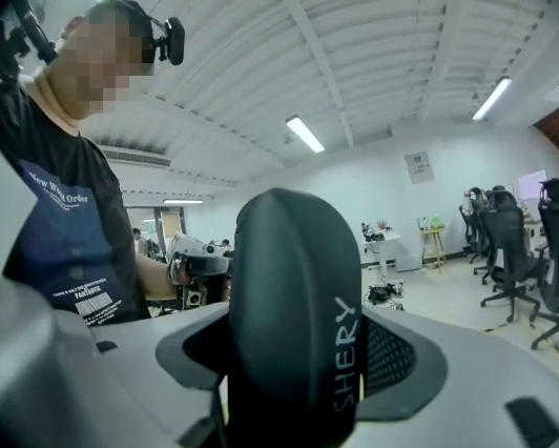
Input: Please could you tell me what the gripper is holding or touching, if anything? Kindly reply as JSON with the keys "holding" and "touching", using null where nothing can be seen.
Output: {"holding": null, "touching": null}
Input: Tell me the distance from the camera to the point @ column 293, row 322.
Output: Somewhere near 7 cm.
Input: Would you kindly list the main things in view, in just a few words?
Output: Gripper, person, office chairs, white table, stool, ceiling lights, wall poster.
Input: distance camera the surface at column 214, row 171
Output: Around 390 cm.
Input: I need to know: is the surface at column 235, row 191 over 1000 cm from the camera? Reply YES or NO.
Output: NO
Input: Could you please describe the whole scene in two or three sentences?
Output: This is a wide-angle view of a bright indoor workspace with white walls, a white sloping ceiling and strip lights. A person in a dark printed T-shirt, with a device strapped to their head, is on the left, and a large dark gripper part fills the centre foreground. Office chairs, a white table and assorted equipment can be seen in the background.
